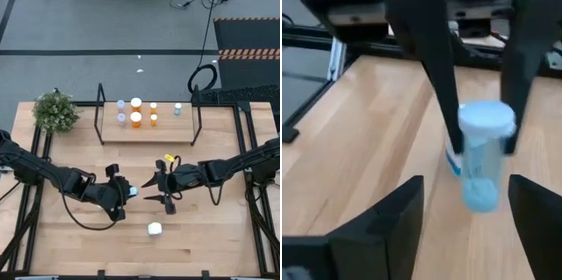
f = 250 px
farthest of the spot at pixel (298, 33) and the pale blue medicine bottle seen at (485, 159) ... The spot at pixel (298, 33)
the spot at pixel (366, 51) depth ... 55.1cm
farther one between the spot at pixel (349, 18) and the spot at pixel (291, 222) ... The spot at pixel (291, 222)
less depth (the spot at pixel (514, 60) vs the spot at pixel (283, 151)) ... The spot at pixel (514, 60)
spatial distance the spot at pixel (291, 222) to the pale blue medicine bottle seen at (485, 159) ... 24.4cm
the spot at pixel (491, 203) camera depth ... 13.7cm
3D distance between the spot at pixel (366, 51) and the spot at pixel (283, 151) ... 29.2cm
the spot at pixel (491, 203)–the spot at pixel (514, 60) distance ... 7.7cm
